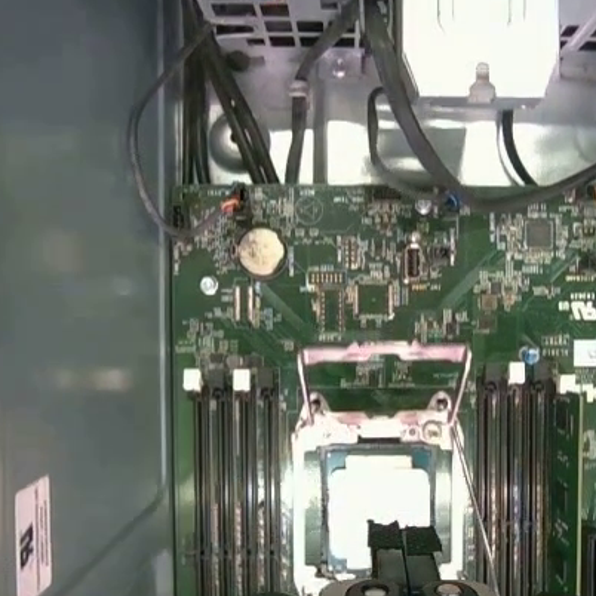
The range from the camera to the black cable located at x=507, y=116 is 268 mm.
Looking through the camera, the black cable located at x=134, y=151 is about 216 mm away.
